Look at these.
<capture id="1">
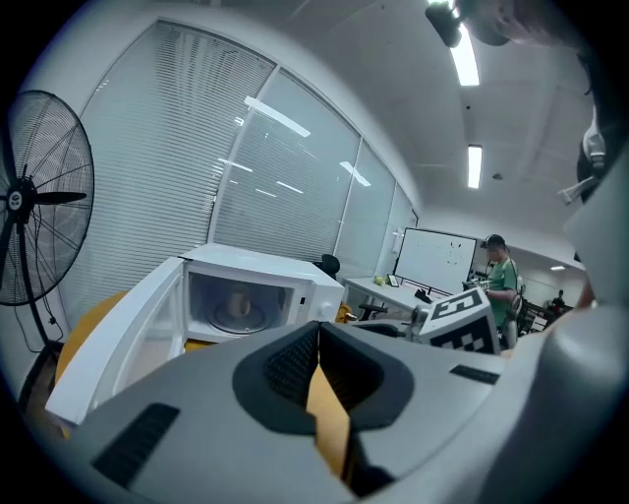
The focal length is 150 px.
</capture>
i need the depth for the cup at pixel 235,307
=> Around 1.4 feet.
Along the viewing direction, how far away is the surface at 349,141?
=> That's 4.3 feet.
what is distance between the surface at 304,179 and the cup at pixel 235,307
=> Around 3.3 feet.
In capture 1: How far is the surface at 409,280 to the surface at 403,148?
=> I'd say 7.9 feet.
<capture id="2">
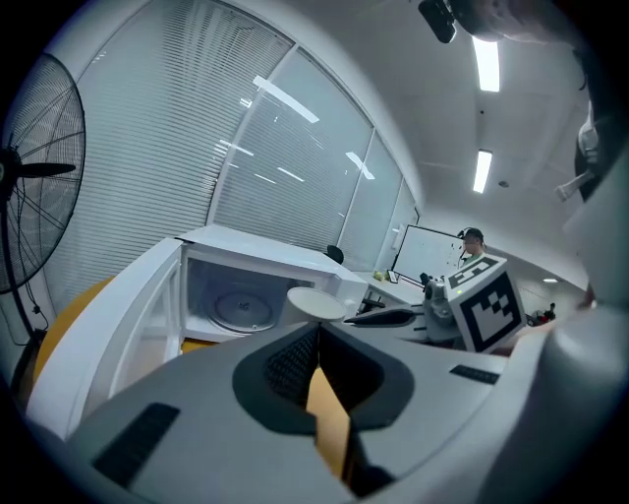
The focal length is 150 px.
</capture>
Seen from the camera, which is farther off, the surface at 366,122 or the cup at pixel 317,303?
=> the surface at 366,122
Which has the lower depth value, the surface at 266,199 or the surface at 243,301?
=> Pretty sure it's the surface at 243,301.
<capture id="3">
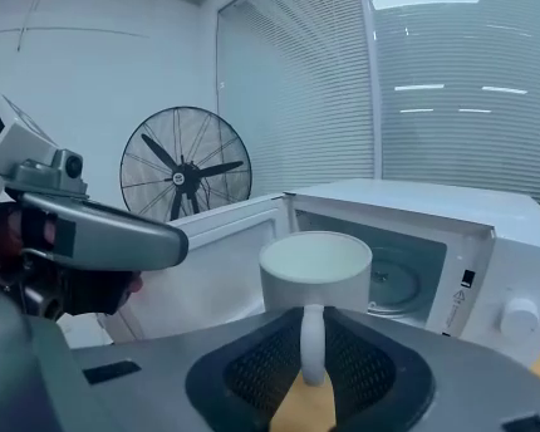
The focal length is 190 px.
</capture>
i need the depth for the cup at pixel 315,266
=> It's roughly 0.4 feet from the lens.
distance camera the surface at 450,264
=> Depth: 0.5 feet.
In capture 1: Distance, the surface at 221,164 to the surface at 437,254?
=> It comes to 9.6 feet.
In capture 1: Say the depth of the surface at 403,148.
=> That's 7.1 feet.
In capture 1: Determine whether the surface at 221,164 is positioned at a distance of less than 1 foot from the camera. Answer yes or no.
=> no
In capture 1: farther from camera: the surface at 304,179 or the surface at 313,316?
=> The surface at 304,179, it's more distant.
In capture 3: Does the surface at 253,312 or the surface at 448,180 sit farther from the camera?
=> Looks like the surface at 448,180.
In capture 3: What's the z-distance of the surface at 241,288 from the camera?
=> 1.1 feet, roughly.
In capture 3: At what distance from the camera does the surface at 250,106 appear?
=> That's 3.8 feet.
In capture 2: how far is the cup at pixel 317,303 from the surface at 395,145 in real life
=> Best guess: 8.0 feet.
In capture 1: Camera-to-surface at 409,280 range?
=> About 7.6 feet from the camera.
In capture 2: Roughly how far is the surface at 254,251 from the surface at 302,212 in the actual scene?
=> Close to 2.7 feet.
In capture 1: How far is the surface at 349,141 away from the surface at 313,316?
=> Somewhere around 5.4 feet.
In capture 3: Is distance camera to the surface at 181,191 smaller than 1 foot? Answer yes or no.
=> no
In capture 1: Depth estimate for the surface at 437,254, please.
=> Depth: 6.7 feet.
